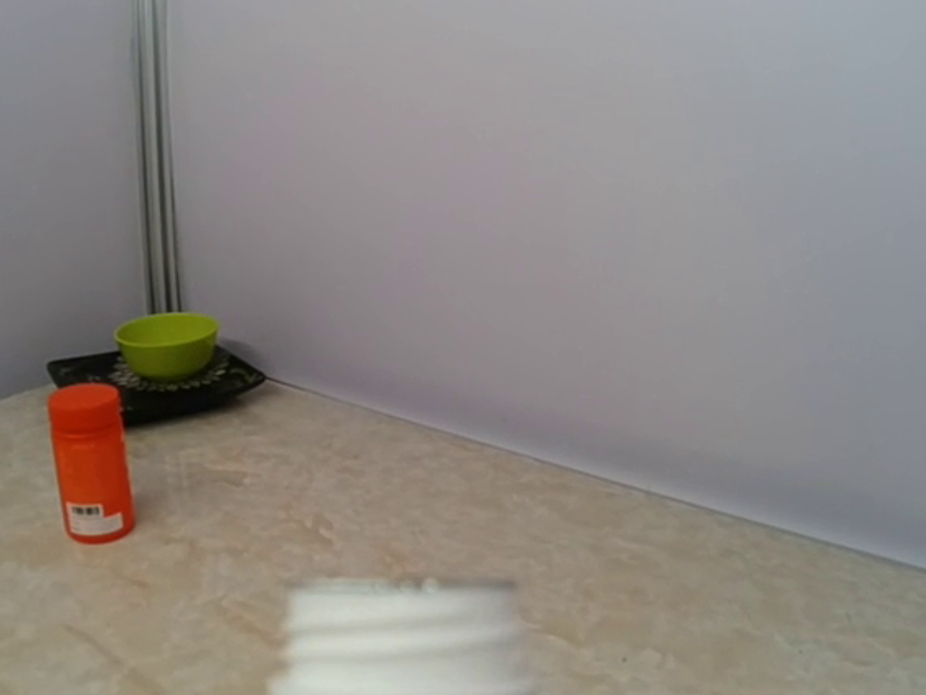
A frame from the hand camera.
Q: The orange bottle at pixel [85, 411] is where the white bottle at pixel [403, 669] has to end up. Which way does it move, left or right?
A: left
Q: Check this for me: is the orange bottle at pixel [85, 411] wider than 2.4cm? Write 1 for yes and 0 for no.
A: 1
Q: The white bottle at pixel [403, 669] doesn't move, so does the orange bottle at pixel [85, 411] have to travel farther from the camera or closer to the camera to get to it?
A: closer
